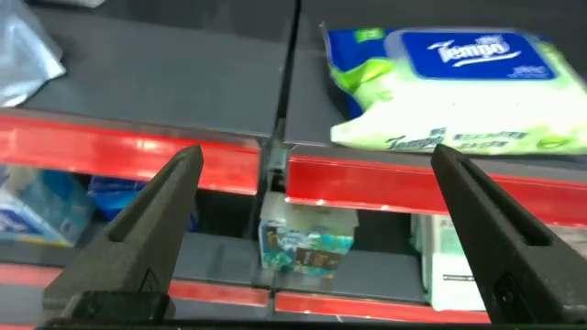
From the camera's point of view, how much farther is pixel x=548, y=110 than pixel x=122, y=226 (inches)? Digits only.
4.7

Estimate the camera's range to pixel x=167, y=184. In inches, please. Digits only.
3.8

Guess how far pixel x=481, y=223 is from the lens. In inches, please. Digits only.
3.5

Is pixel x=97, y=254 farther from the camera than pixel x=384, y=56, or is it the other way around?
pixel x=384, y=56

Camera distance of pixel x=105, y=166 (inches)? Digits only.
9.3

